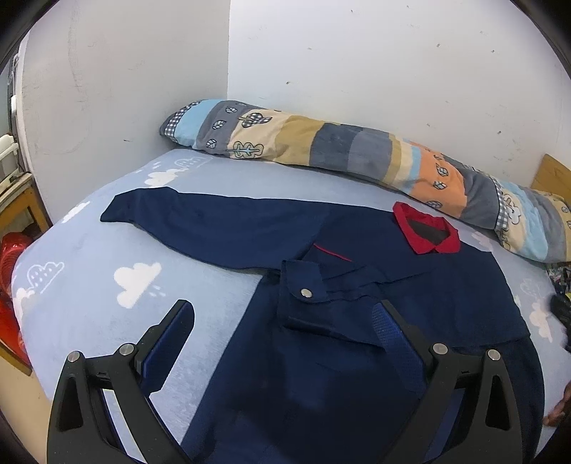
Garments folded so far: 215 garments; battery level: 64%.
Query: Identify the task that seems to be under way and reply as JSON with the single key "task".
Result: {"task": "folding or spreading out a dark navy garment"}
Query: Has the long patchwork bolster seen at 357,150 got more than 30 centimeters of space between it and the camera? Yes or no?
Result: yes
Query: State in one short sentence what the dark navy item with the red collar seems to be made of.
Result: It seems to be made of soft woven or knitted fabric.
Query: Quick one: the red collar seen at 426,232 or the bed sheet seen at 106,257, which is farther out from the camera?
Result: the red collar
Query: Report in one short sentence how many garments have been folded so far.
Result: So far, 215 garments have been folded.
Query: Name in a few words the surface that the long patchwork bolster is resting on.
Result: A bed with a pale patterned sheet
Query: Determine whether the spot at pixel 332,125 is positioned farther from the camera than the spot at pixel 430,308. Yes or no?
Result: yes
